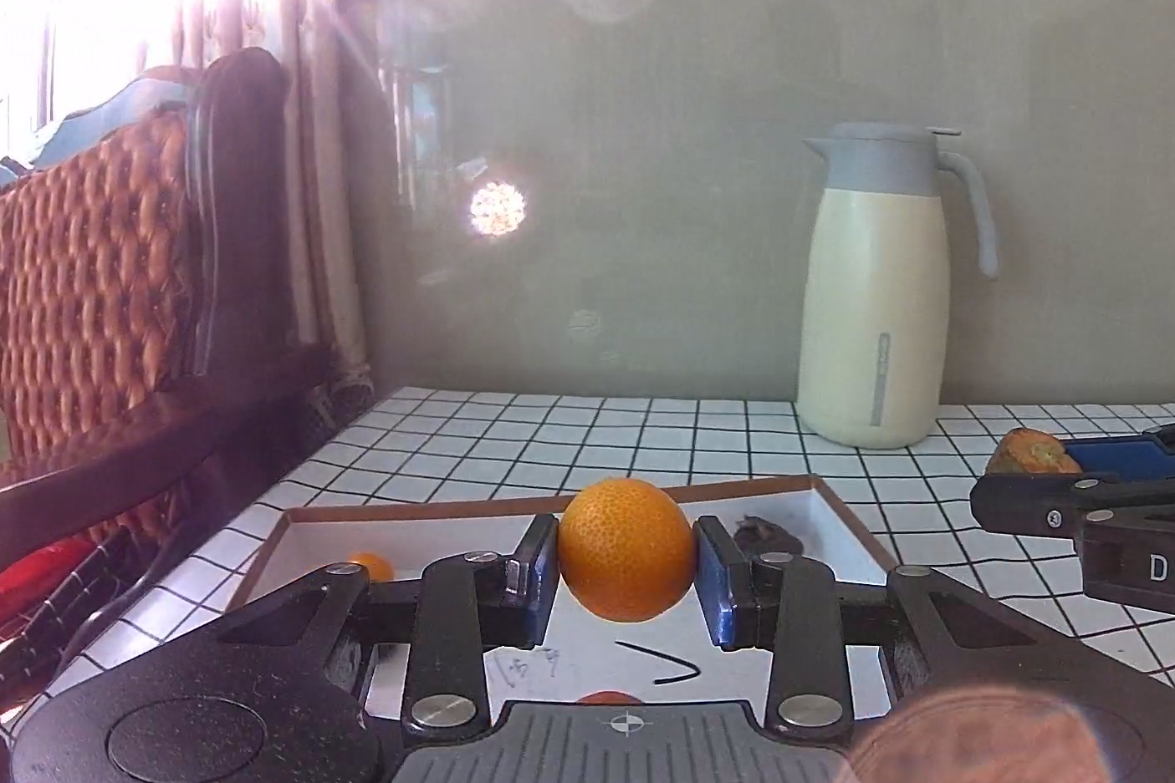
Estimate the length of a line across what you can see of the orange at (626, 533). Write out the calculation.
Actual span ≈ 3.4 cm
Edges: (626, 479), (626, 621)
Span in the image = 621 − 479 = 142 px
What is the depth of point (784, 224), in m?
0.601
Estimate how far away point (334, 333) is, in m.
0.667
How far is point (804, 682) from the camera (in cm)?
6.7
